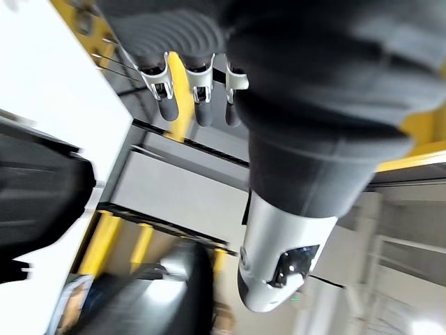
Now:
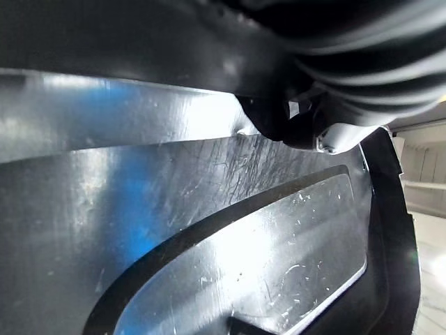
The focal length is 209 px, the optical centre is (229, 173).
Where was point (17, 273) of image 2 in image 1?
out of view
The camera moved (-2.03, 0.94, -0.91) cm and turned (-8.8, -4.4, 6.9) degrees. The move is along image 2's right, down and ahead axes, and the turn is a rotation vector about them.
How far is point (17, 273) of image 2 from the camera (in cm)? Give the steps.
In image 1: out of view, so can't triangulate
Depth ≈ 8.1 cm
